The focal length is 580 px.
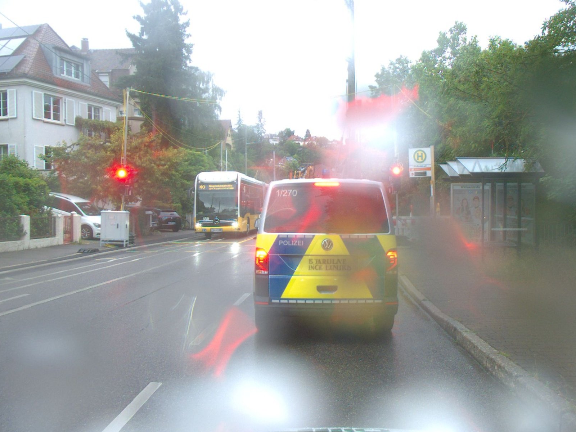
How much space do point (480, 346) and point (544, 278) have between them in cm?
600

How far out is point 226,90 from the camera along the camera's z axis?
213 ft

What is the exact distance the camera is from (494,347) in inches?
241

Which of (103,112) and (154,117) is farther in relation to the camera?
(154,117)

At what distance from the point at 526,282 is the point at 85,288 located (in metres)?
8.74

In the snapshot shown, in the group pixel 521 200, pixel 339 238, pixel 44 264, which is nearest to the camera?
pixel 339 238

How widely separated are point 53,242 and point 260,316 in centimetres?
1691

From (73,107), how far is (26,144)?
4.68 metres

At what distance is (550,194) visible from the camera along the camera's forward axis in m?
18.5

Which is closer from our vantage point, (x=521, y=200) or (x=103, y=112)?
(x=521, y=200)

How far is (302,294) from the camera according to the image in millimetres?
6955

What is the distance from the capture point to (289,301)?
22.9ft

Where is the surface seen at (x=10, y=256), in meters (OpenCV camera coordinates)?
(-8.53, 1.20, 18.27)

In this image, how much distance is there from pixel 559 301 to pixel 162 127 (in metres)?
45.2

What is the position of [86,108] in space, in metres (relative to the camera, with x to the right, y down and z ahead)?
(-13.29, -6.77, 39.03)

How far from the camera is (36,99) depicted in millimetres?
34846

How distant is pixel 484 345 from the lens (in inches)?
247

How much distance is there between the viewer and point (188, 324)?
8085 millimetres

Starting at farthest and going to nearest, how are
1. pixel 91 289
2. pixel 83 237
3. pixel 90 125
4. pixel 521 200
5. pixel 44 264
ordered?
pixel 90 125 → pixel 83 237 → pixel 521 200 → pixel 44 264 → pixel 91 289

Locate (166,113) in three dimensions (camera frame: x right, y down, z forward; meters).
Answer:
(-9.45, -7.56, 45.57)

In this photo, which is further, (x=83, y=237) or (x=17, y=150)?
(x=17, y=150)

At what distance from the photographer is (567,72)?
40.0ft

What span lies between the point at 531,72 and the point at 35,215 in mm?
17054
